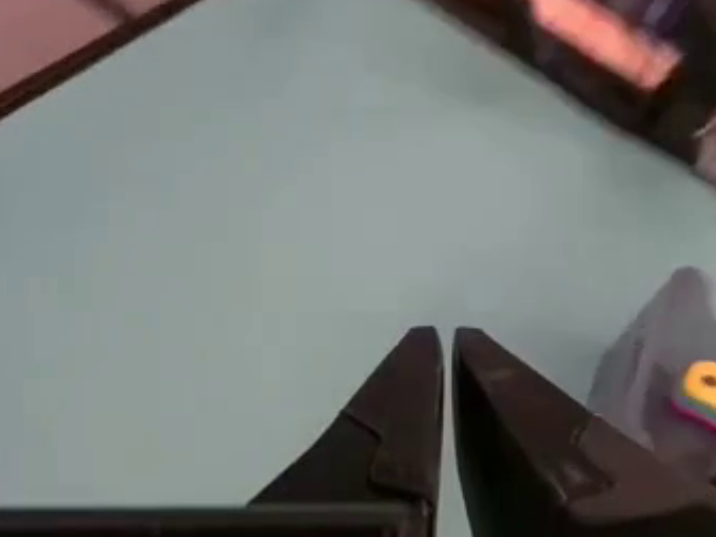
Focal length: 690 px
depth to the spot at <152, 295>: 0.374 m
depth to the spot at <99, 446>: 0.324 m
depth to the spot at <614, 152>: 0.559 m
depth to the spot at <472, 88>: 0.551 m
